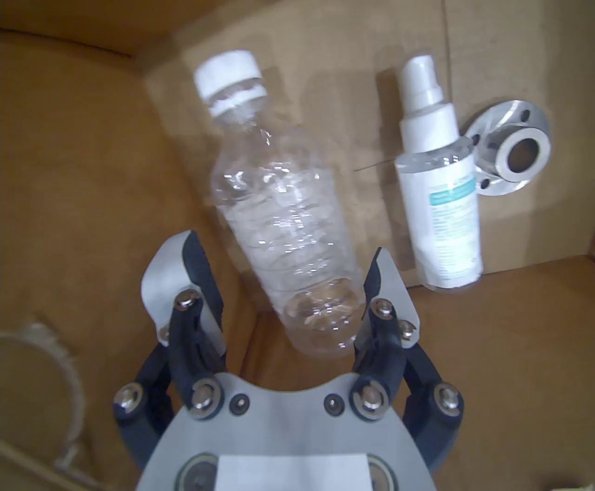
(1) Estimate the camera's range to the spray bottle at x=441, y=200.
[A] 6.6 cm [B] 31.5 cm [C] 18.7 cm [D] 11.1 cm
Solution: [D] 11.1 cm
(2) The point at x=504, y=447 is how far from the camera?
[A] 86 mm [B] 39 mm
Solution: [A] 86 mm
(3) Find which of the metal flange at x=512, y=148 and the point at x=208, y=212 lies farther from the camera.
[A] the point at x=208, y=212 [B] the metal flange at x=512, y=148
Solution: [A] the point at x=208, y=212
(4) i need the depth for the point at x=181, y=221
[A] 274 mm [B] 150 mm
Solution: [B] 150 mm
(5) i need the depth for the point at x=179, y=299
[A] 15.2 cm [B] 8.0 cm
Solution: [B] 8.0 cm
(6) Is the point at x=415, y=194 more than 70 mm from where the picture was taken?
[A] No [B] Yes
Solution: [B] Yes
